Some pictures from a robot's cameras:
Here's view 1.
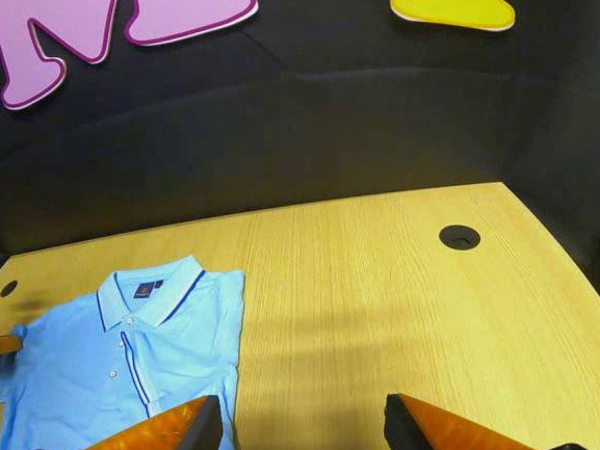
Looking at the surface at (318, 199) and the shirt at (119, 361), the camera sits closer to the shirt at (119, 361).
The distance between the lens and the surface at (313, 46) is 332 mm.
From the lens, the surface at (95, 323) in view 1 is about 376 mm away.
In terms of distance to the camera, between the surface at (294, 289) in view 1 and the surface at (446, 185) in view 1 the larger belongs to the surface at (446, 185) in view 1.
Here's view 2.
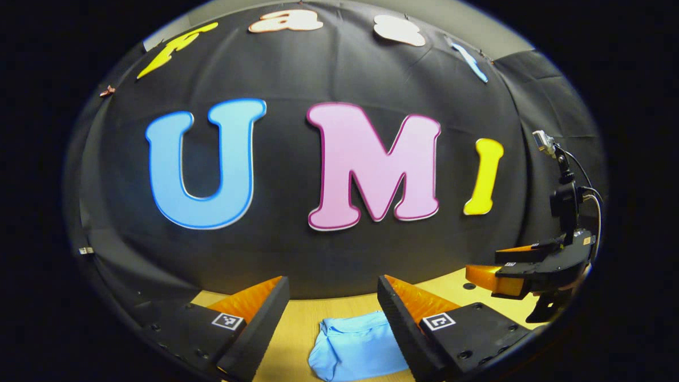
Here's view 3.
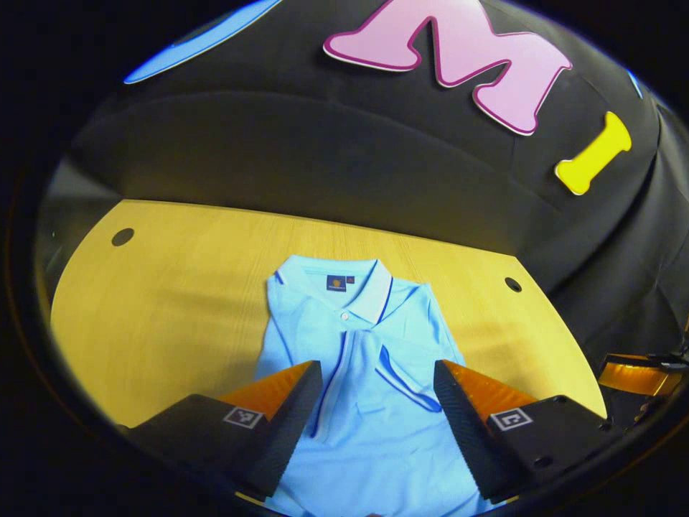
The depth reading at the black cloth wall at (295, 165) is 312 mm.
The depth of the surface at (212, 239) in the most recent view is 328 mm.
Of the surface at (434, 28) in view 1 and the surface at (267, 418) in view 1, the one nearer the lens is the surface at (267, 418) in view 1.
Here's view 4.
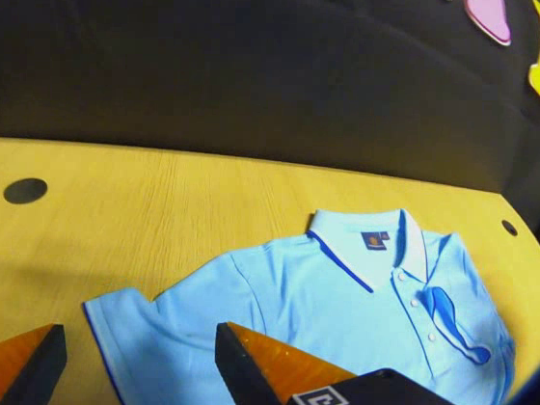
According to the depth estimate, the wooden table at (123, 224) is 255 mm from the camera.
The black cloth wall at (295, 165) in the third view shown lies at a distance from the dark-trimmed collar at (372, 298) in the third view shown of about 245 mm.
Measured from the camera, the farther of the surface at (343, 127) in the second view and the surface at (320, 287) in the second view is the surface at (320, 287) in the second view.
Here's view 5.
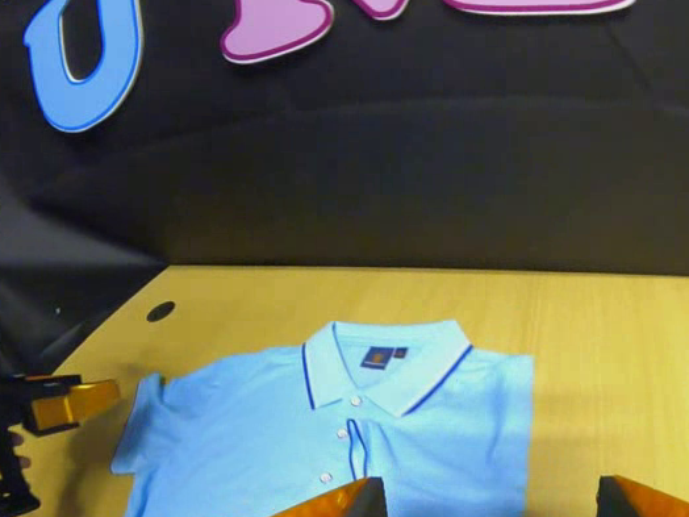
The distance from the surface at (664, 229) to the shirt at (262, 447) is 464 mm.
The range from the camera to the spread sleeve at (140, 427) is 402 mm.
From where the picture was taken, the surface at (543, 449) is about 252 mm away.
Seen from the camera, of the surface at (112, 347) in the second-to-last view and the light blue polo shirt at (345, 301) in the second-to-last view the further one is the light blue polo shirt at (345, 301) in the second-to-last view.
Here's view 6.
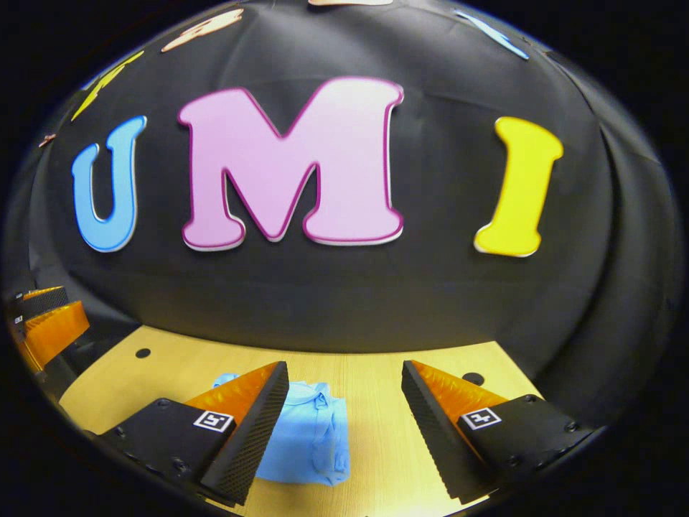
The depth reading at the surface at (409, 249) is 365 mm.
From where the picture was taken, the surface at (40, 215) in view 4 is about 227 mm away.
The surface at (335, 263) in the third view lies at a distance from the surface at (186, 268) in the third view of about 224 mm.
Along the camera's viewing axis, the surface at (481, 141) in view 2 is 473 mm out.
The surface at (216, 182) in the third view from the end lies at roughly 350 mm from the camera.
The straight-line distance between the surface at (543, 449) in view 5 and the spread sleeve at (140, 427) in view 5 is 412 mm.
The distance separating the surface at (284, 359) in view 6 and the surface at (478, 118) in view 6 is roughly 681 mm.
